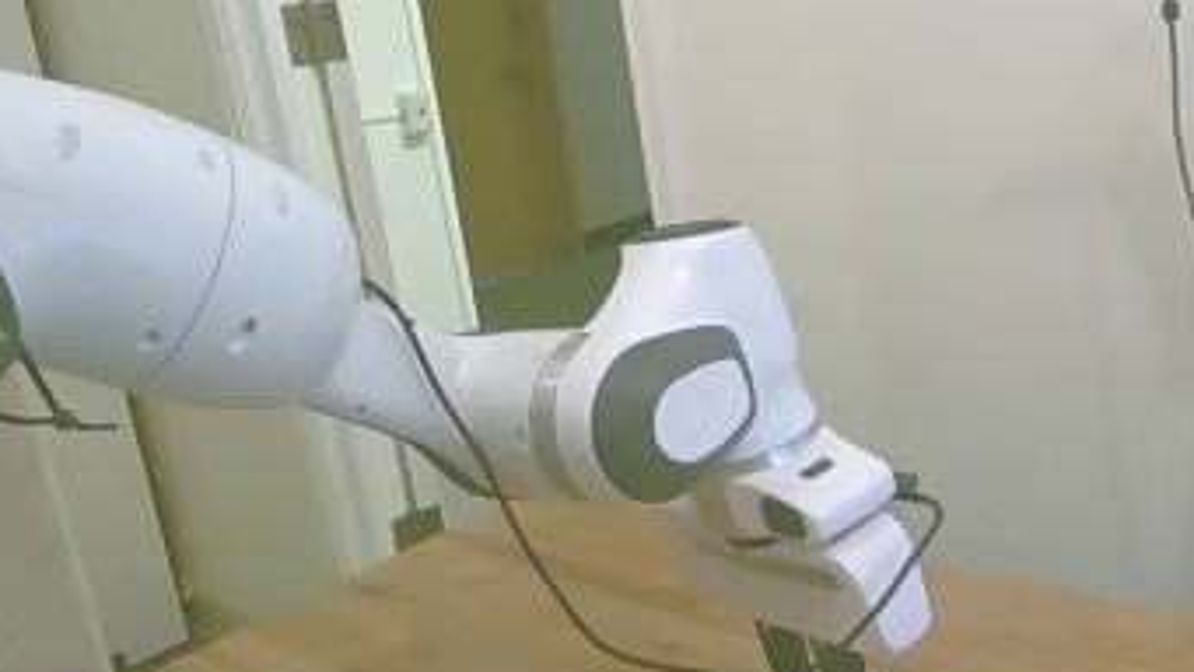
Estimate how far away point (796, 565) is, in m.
0.803
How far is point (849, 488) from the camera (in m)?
0.756
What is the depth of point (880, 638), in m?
0.758
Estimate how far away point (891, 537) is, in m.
0.761
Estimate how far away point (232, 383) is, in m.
0.550
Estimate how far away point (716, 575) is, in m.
0.876
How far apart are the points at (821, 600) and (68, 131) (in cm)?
47.1
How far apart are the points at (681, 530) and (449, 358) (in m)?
0.212
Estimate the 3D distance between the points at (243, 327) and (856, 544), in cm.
35.4
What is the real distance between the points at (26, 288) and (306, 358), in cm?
11.2
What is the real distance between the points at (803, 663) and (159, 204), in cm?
50.6
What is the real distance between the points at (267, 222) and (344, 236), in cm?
4.1
